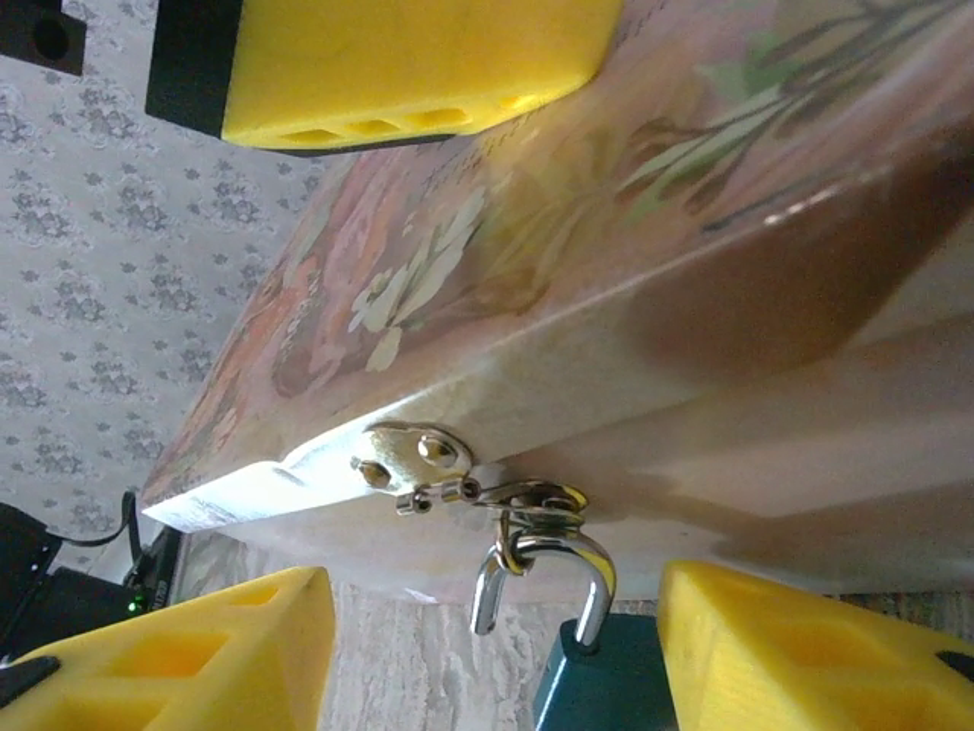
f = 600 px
<question>Someone told to hand over the left one of the padlock at (597, 683) and the hasp at (407, 457), as seen in this photo, gives the padlock at (597, 683). Was that wrong?</question>
<answer>yes</answer>
<question>Tap the padlock at (597, 683) on its side farthest from the hasp at (407, 457). Does it scoot left or right as the camera sees it?</question>
<answer>left</answer>
<question>When a scanner sweeps this picture from top to bottom, does it reach the padlock at (597, 683) later than the hasp at (407, 457)?</question>
<answer>yes</answer>
